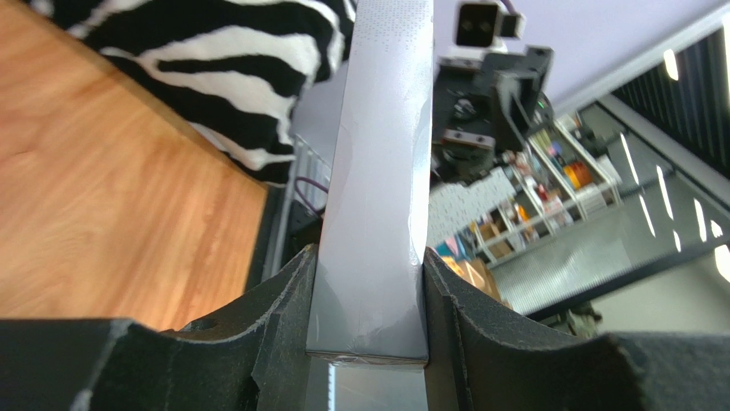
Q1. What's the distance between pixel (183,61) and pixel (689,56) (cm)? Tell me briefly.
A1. About 410.9 cm apart.

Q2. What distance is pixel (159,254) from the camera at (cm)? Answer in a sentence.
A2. It's 38.2 cm away.

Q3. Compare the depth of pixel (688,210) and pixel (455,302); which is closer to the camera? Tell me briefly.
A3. Pixel (455,302), by the look of it.

